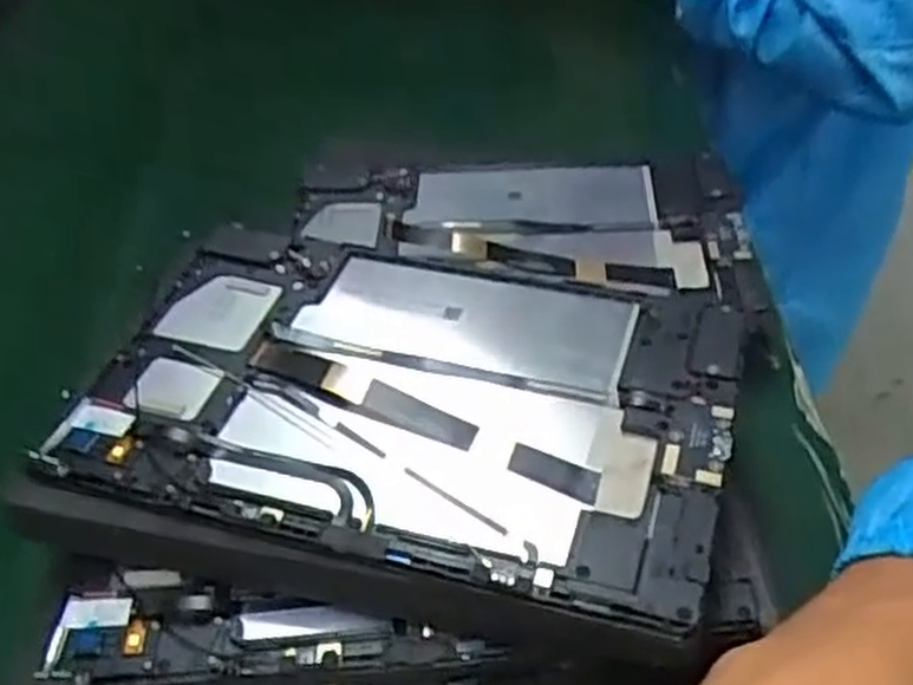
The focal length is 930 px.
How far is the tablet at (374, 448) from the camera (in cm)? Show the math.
Edges: (27, 453), (712, 558)
Physical span ≈ 26.5 cm
Apparent span = sqrt((712 - 27)^2 + (558 - 453)^2) = 693 px
Distance = focal length * physical span / apparent span = 930 * 26.5 / 693 = 35.6 cm
